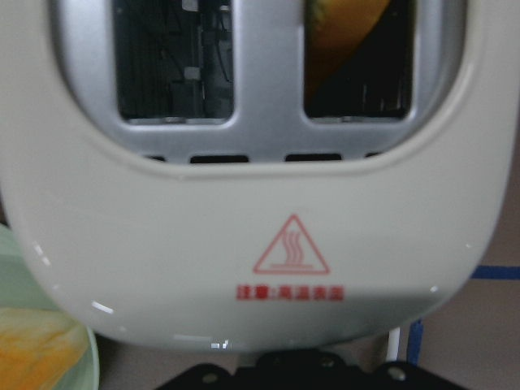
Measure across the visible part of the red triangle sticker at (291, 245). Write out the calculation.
Actual size ≈ 1.4 cm
Endpoints: (291, 215), (291, 275)
Apparent size = 275 − 215 = 60 px
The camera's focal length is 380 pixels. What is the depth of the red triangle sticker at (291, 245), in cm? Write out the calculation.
Distance = focal length × actual size / apparent size = 380 × 1.4 / 60 = 8.9 cm
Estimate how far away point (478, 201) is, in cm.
9.1
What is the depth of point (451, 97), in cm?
8.7
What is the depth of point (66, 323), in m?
0.22
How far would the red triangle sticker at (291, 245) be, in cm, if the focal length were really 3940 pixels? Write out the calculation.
Distance = focal length × actual size / apparent size = 3940 × 1.4 / 60 = 91.9 cm
